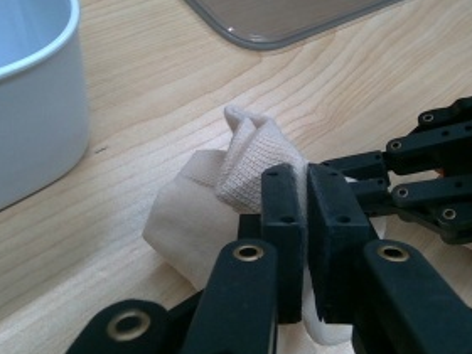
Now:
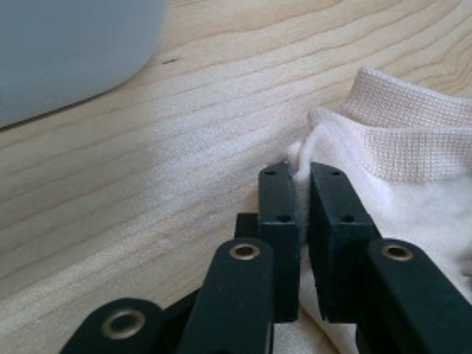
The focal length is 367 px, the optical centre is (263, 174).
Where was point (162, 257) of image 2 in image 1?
[100, 283]
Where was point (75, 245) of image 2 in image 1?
[41, 283]
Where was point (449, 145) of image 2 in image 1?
hidden
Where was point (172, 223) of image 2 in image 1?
[106, 260]
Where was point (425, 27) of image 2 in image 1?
[301, 87]
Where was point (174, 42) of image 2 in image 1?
[103, 136]
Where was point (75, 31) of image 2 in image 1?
[26, 155]
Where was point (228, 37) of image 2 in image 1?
[143, 125]
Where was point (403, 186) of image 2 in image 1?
hidden
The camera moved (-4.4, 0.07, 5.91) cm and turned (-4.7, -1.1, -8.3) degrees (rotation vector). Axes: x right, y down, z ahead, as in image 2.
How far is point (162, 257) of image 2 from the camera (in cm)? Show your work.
Same point in image 1: (100, 283)
Lens distortion: small
With the camera's turn undone = (100, 283) rotated by (4.7, 1.1, 8.3) degrees = (100, 227)
Shift in x = 100 - 162 = -62 px
Pixels from centre = 100 - 263 = -163 px
Depth = (focal length · move right - pixels from centre · move ahead) / shift = (367 · (-4.4) - (-163) · 5.91) / (-62) = (-1614.8 - (-963.33)) / (-62) = -651.47 / (-62) = 10.5 cm
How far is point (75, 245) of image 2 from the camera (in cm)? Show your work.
Same point in image 1: (41, 283)
Lens distortion: small
With the camera's turn undone = (41, 283) rotated by (4.7, 1.1, 8.3) degrees = (43, 219)
Shift in x = 43 - 75 = -32 px
Pixels from centre = 43 - 263 = -220 px
Depth = (focal length · move right - pixels from centre · move ahead) / shift = (367 · (-4.4) - (-220) · 5.91) / (-32) = (-1614.8 - (-1300.2)) / (-32) = -314.6 / (-32) = 9.8 cm
